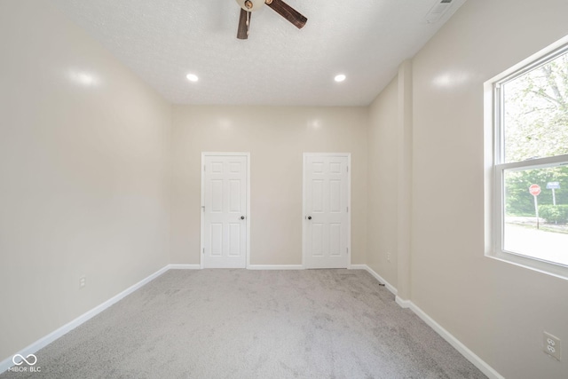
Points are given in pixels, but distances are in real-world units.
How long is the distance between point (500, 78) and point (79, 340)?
4042 mm

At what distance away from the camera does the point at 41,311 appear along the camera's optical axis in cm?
176

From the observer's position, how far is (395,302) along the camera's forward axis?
257 centimetres

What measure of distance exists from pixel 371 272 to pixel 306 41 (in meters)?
3.48

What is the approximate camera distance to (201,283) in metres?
3.13

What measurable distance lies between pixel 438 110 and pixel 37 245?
12.4 feet

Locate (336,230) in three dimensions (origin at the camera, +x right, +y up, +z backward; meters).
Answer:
(0.97, -0.75, -3.82)

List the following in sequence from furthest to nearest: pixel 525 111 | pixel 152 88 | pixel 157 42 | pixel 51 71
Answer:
1. pixel 152 88
2. pixel 157 42
3. pixel 51 71
4. pixel 525 111

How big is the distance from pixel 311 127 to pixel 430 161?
215 centimetres

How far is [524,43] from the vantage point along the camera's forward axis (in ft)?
4.35

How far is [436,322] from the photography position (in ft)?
6.59

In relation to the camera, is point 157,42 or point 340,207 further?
point 340,207

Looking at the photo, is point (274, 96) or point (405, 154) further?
point (274, 96)

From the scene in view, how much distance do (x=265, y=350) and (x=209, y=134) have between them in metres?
3.36

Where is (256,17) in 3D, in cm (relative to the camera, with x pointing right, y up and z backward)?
(-25, 158, -191)

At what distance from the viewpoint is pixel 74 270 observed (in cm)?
204

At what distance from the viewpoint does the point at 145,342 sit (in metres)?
1.84

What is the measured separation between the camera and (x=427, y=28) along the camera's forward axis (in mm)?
2023

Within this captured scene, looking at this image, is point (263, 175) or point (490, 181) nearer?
point (490, 181)

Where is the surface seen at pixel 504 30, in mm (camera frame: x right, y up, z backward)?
(1517, 1093, -1435)

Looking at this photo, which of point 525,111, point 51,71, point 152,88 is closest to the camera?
point 525,111

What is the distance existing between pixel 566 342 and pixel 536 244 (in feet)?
1.70

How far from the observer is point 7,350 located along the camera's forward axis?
5.03 feet
